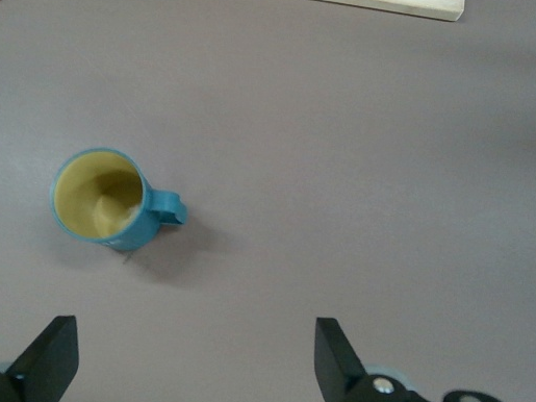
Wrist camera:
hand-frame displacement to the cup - left by 11.6 centimetres, then up by 2.4 centimetres, then forward by 27.1 centimetres
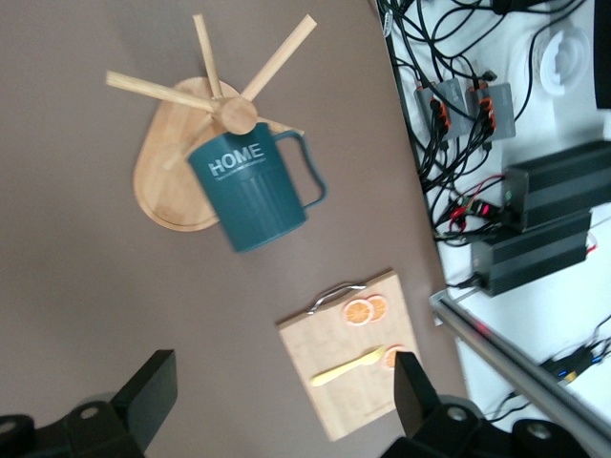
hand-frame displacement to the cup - left by 4.5 centimetres, then up by 10.0 centimetres, then forward by 14.8 centimetres
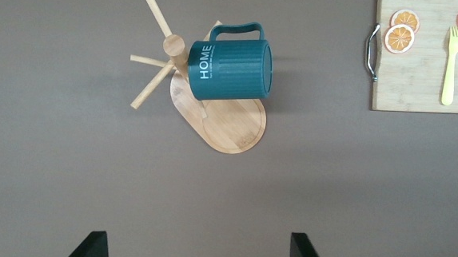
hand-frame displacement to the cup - right by 1.9 centimetres, then up by 12.4 centimetres, then forward by 23.4 centimetres
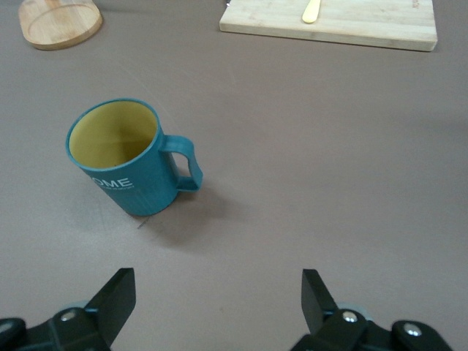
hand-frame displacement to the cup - left by 11.7 centimetres, then up by 8.9 centimetres, then forward by 14.7 centimetres
